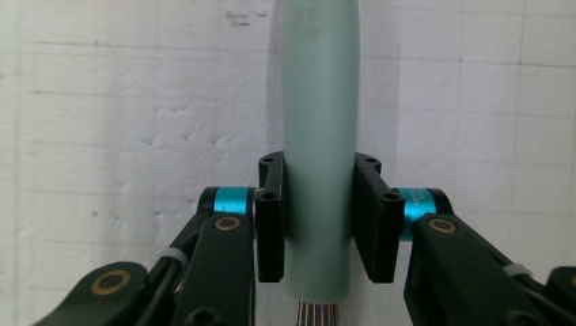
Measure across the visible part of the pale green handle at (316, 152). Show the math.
Physical size: about 2.0 cm
Edge pixels: (284, 152), (353, 152)
Apparent size = 353 - 284 = 69 px
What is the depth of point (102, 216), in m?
0.119
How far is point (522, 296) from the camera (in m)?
0.048
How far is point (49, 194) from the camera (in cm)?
11.9
